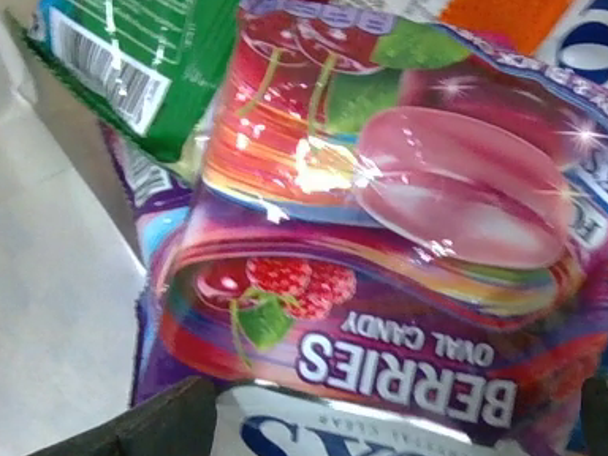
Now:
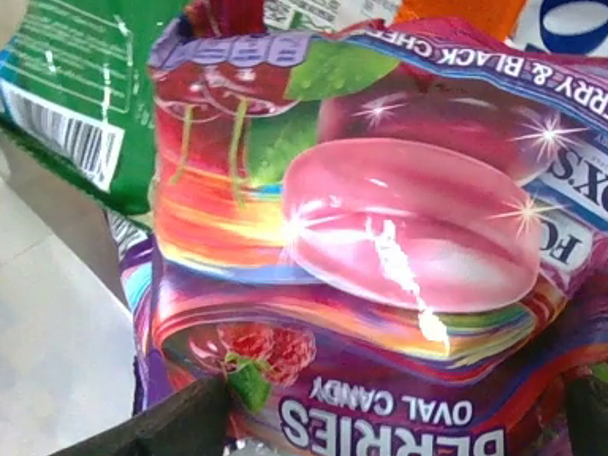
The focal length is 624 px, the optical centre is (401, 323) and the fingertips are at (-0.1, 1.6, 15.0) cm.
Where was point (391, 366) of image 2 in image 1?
[430, 304]
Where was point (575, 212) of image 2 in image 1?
[596, 202]
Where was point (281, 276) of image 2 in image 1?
[335, 217]
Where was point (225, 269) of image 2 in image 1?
[277, 204]
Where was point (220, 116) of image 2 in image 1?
[307, 64]
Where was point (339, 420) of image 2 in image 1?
[366, 352]
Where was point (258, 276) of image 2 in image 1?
[311, 214]
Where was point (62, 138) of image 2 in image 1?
[105, 76]
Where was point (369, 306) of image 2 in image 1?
[419, 252]
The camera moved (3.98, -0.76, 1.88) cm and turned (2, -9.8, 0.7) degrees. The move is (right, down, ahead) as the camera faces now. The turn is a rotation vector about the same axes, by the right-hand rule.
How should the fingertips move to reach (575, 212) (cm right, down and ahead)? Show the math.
Match in image 1: (596, 202)
Lens distortion: small
With the camera's turn undone = (596, 202) rotated by (-2, 9.8, -0.7) degrees = (718, 213)
Parallax in x = 718 − 575 = 143 px
Pixels from centre = 718 − 401 = 317 px
Depth = (focal length × move right − pixels from centre × move ahead) ÷ parallax = (624 × 3.98 − 317 × 1.88) ÷ 143 = (2483.52 − 595.96) ÷ 143 = 1887.56 ÷ 143 = 13.2 cm
Right of the camera = (x − centre x) × depth ÷ focal length = (575 − 401) × 13.2 ÷ 624 = 3.7 cm
Down from the camera = (y − centre y) × depth ÷ focal length = (212 − 323) × 13.2 ÷ 624 = -2.3 cm
Offset = (right, down, depth) − fingertips = (3.7, -2.3, 13.2) − (-0.1, 1.6, 15.0) = (3.8, -3.9, -1.8) cm
Is that point where the fingertips would close? no
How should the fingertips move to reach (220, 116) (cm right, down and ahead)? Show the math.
Match in image 1: (307, 64)
Lens distortion: small
With the camera's turn undone = (307, 64) rotated by (-2, 9.8, -0.7) degrees = (412, 92)
Parallax in x = 412 − 220 = 192 px
Pixels from centre = 412 − 401 = 11 px
Depth = (focal length × move right − pixels from centre × move ahead) ÷ parallax = (624 × 3.98 − 11 × 1.88) ÷ 192 = (2483.52 − 20.68) ÷ 192 = 2462.84 ÷ 192 = 12.8 cm
Right of the camera = (x − centre x) × depth ÷ focal length = (220 − 401) × 12.8 ÷ 624 = -3.7 cm
Down from the camera = (y − centre y) × depth ÷ focal length = (116 − 323) × 12.8 ÷ 624 = -4.2 cm
Offset = (right, down, depth) − fingertips = (-3.7, -4.2, 12.8) − (-0.1, 1.6, 15.0) = (-3.6, -5.8, -2.2) cm
Is that point where the fingertips would close? no
